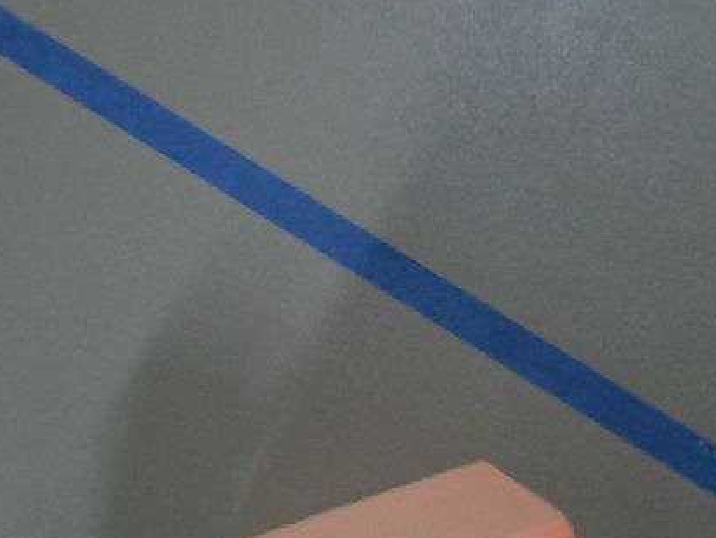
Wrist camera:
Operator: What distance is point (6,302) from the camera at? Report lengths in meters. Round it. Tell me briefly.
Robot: The distance from the camera to point (6,302) is 0.18 m.
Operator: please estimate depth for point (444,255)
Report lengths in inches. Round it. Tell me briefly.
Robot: Measured from the camera, point (444,255) is 7 in away.
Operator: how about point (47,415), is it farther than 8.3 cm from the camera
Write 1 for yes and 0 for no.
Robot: 1
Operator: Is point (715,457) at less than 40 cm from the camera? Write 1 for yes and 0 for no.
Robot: 1
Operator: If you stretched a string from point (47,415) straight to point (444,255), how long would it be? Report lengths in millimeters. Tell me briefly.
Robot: Point (47,415) and point (444,255) sit about 98 mm from each other.
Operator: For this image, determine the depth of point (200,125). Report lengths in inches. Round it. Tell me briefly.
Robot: Along the camera's viewing axis, point (200,125) is 7 in out.
